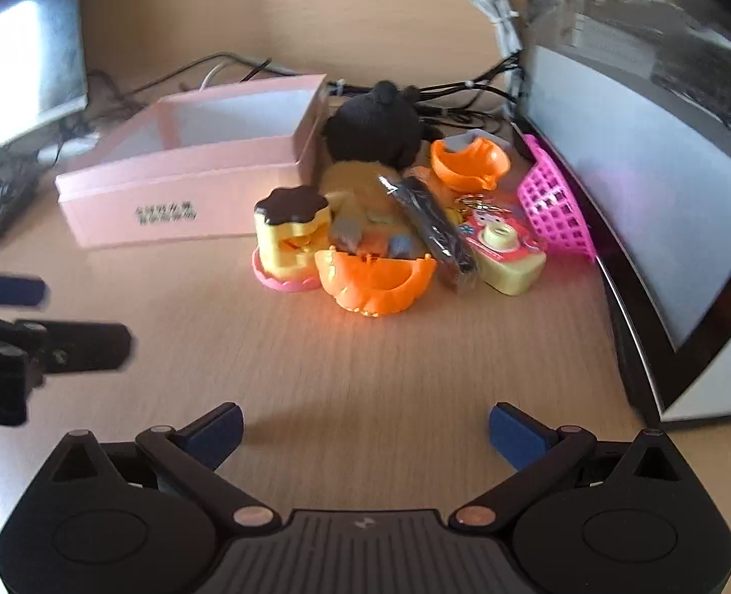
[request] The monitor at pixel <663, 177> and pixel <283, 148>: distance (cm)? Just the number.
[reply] 21.3
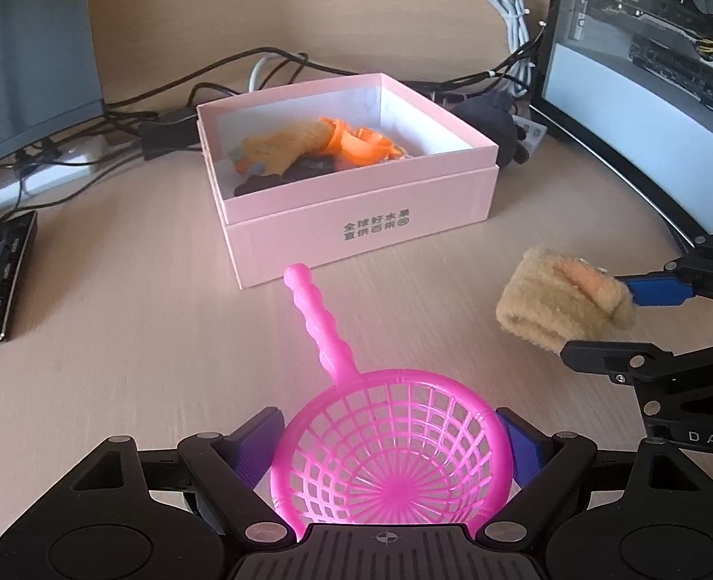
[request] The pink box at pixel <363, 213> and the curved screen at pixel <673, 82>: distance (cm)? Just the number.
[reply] 47.8
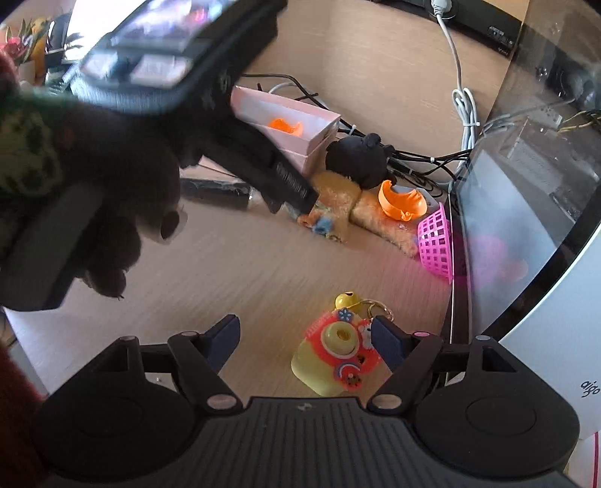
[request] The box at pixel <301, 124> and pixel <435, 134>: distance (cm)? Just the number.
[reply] 24.2
